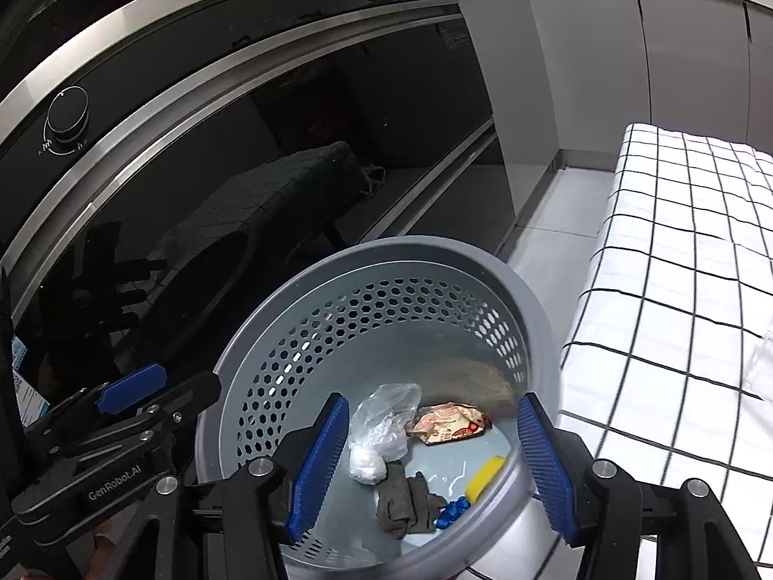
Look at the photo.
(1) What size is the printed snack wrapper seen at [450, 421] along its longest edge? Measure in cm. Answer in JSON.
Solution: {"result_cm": 9.9}
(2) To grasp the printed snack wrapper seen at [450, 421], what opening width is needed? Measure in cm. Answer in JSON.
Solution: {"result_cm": 5.0}
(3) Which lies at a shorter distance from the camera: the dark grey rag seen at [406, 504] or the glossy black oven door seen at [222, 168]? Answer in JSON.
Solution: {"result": "glossy black oven door"}
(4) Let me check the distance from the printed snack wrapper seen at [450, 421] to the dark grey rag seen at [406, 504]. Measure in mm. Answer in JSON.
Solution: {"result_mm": 120}
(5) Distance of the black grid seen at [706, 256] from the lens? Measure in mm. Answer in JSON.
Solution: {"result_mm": 197}
